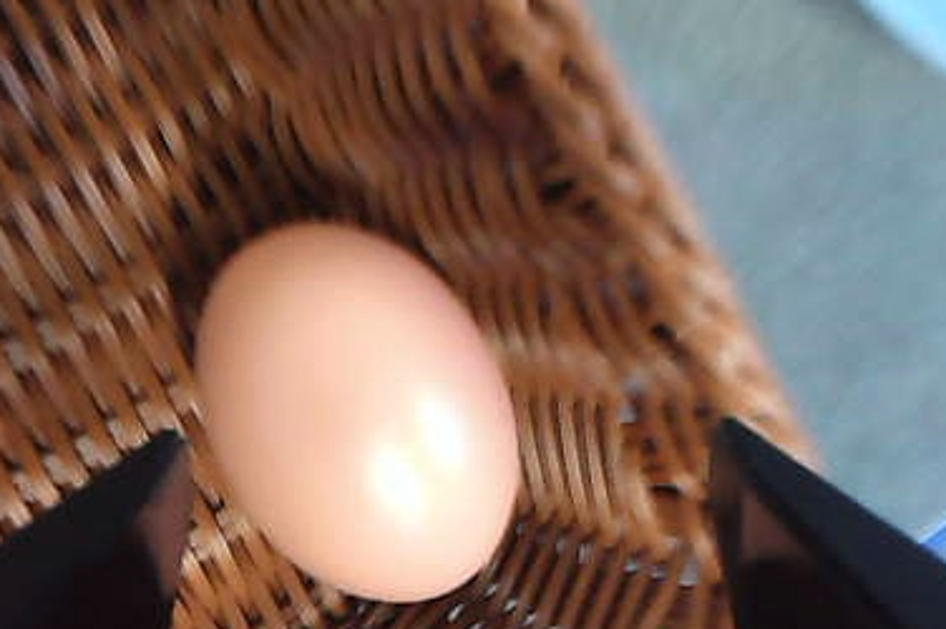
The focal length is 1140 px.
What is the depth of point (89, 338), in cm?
19.0
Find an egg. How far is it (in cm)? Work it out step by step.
Pixel: (353, 396)
Edges: (275, 233), (436, 594)
Size in pixels = √((436 − 275)² + (594 − 233)²) = 395 px
Actual size ≈ 5.8 cm
Depth = focal length × actual size ÷ size in pixels = 1140 × 5.8 ÷ 395 = 16.7 cm
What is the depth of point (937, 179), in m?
0.251
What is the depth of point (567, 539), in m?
0.192
